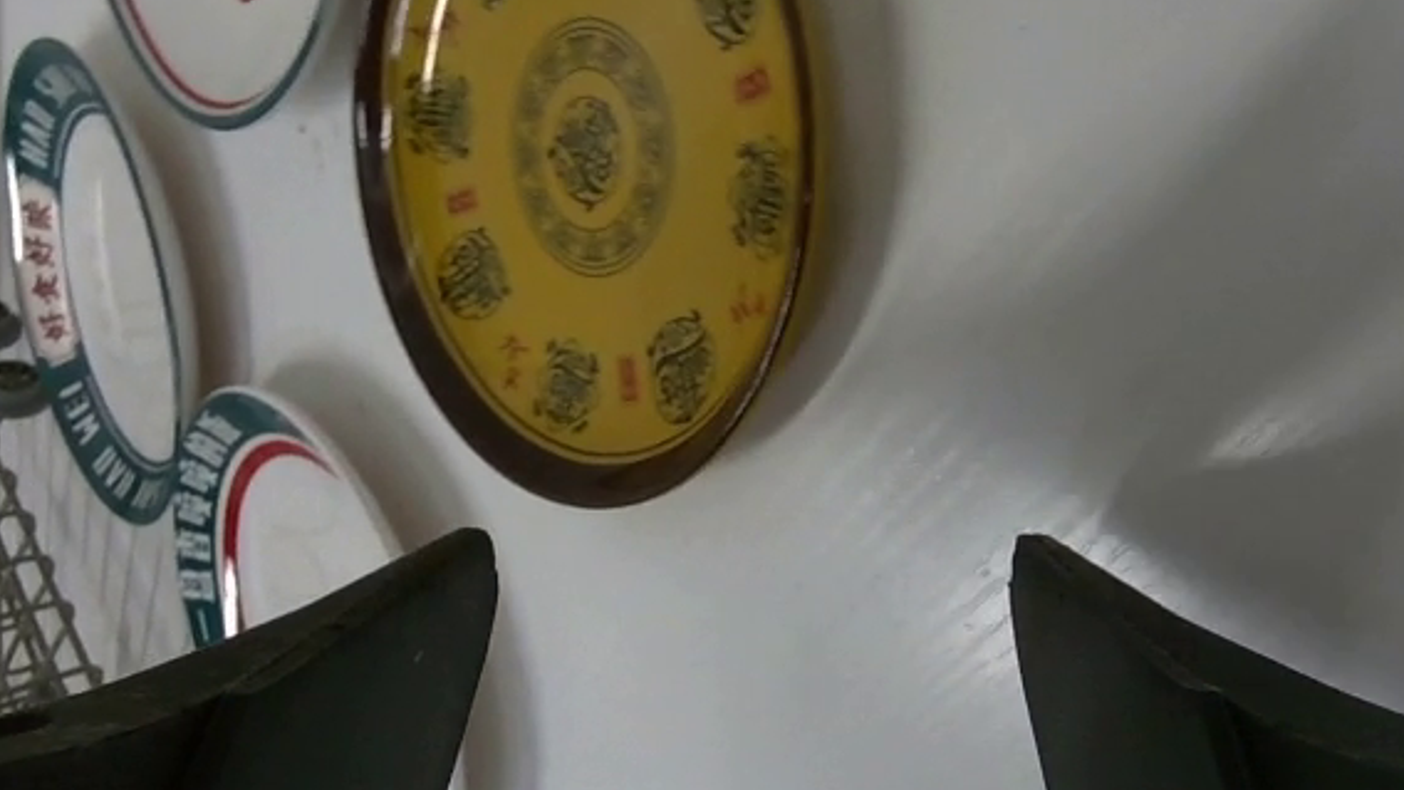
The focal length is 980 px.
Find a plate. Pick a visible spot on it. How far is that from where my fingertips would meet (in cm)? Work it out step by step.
Where the fingertips would meet: at (748, 554), depth ≈ 14.9 cm
Plate: at (102, 281), depth ≈ 42.9 cm
Forward = object depth - fingertip depth = 42.9 - 14.9 = 28.0 cm
Right of the fingertips ≈ -30.0 cm
Down from the fingertips ≈ -8.5 cm
Total distance = √(forward² + right² + down²) = √(28.0² + (-30.0)² + (-8.5)²) = 41.9 cm
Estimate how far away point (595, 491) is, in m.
0.216
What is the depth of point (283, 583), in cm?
36.0
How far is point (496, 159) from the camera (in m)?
0.234
